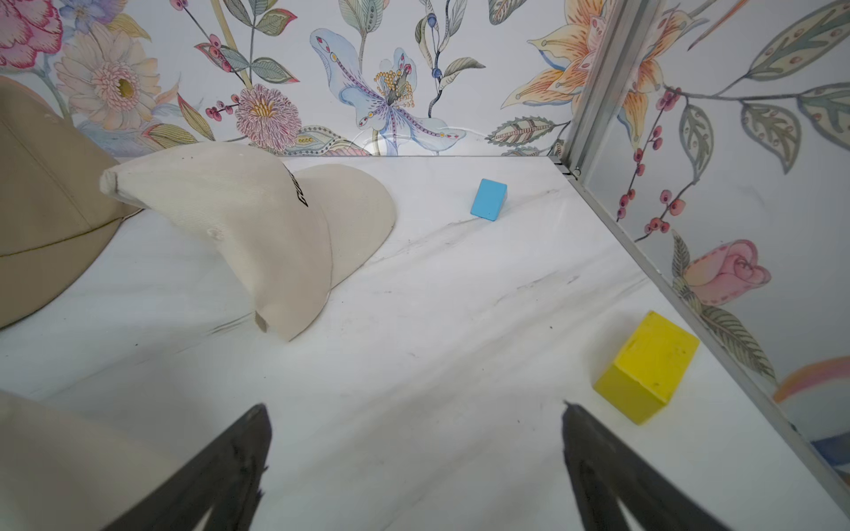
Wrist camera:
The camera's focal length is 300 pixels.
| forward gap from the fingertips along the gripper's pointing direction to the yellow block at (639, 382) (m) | 0.059 |
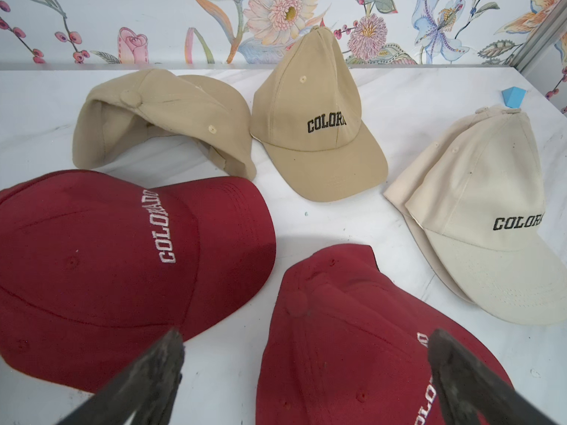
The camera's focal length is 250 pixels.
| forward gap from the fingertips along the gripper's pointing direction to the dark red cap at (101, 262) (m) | 0.082 |
